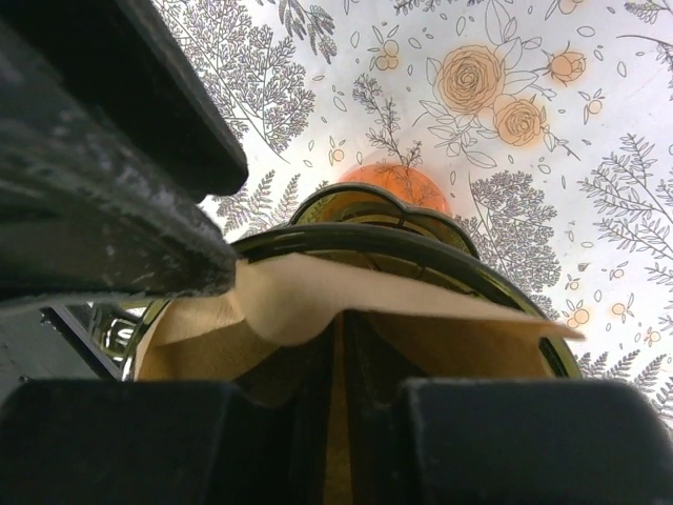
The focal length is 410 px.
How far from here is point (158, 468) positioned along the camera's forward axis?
2.9 centimetres

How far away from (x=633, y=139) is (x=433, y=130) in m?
0.121

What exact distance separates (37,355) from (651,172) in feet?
1.609

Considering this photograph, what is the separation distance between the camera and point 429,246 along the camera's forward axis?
2.84 inches

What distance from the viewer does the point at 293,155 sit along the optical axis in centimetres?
27.9

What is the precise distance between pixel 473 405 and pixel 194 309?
6.4 cm

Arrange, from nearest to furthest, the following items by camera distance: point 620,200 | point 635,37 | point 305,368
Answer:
1. point 305,368
2. point 635,37
3. point 620,200

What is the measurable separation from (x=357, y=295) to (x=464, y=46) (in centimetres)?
23.5

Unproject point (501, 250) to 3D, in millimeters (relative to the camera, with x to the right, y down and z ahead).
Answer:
(110, -4, 281)

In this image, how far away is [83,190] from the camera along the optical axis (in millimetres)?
41

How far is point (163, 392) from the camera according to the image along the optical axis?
0.107ft

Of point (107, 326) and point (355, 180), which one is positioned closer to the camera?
point (107, 326)

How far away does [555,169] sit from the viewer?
0.260 metres

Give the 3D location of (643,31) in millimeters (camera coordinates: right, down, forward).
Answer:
(171, -128, 231)

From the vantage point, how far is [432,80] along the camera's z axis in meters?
0.253

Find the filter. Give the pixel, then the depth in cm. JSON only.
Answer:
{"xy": [314, 300], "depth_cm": 6.7}

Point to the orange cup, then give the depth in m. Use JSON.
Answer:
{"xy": [394, 181], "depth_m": 0.271}

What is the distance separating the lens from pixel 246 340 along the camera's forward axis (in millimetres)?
83

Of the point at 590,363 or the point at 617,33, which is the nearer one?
the point at 617,33
